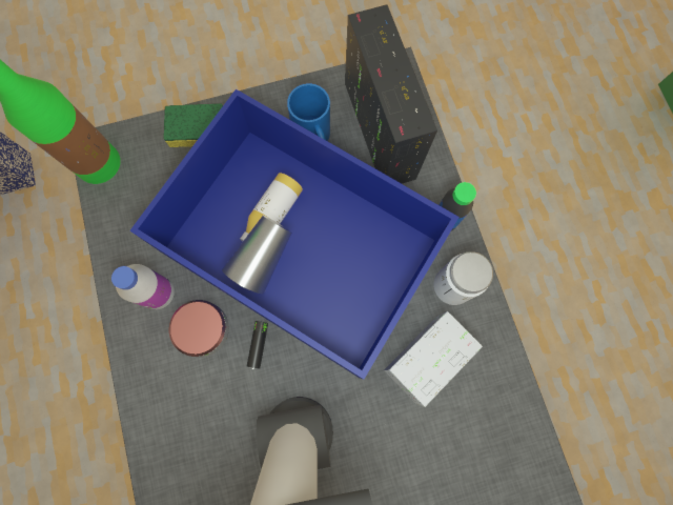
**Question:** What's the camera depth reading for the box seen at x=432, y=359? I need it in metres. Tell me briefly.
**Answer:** Roughly 0.69 metres from the viewpoint.

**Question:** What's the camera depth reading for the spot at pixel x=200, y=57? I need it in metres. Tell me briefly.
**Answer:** Roughly 1.88 metres from the viewpoint.

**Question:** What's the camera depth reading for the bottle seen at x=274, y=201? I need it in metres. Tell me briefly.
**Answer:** Roughly 0.77 metres from the viewpoint.

